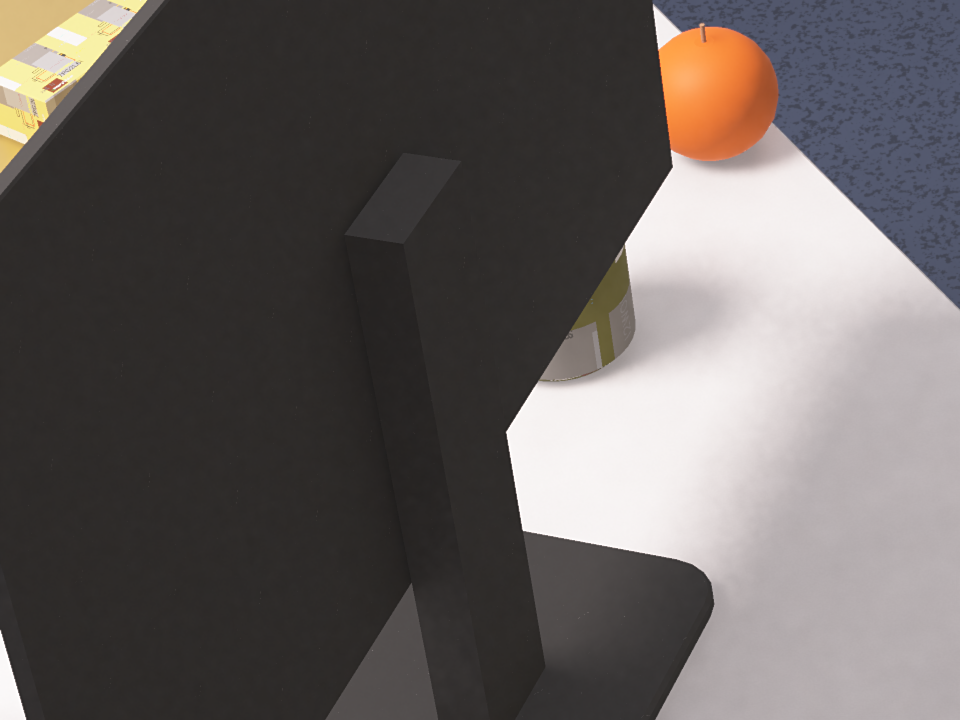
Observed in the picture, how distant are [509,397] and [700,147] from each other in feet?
1.065

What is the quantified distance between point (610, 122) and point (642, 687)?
25.5cm

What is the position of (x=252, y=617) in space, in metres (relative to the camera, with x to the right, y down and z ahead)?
(-0.086, 0.097, 1.378)

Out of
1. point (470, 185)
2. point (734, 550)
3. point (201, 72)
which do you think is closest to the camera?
point (201, 72)

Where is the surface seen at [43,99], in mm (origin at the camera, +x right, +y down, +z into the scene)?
(-232, -138, 1946)

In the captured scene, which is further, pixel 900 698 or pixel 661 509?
pixel 661 509

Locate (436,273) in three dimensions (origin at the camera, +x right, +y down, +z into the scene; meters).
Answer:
(-0.017, -0.034, 1.420)

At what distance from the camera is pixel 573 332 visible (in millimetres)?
1737

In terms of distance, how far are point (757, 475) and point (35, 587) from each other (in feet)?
1.773

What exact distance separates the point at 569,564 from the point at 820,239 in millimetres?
269

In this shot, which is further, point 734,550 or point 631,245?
point 631,245

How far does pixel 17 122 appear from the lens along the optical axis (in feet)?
6.475

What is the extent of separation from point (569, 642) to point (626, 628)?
2.6cm

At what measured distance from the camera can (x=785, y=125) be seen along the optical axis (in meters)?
2.993

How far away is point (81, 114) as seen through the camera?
47.37 inches

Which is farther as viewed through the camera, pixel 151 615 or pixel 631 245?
pixel 631 245

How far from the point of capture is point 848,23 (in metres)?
3.098

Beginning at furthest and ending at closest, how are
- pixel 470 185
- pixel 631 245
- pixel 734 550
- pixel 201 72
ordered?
pixel 631 245
pixel 734 550
pixel 470 185
pixel 201 72

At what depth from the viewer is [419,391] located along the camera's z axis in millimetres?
1434

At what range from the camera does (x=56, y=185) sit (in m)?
1.195

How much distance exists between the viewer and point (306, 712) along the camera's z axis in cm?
143.5

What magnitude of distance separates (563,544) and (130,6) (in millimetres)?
506

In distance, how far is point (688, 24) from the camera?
10.269 ft
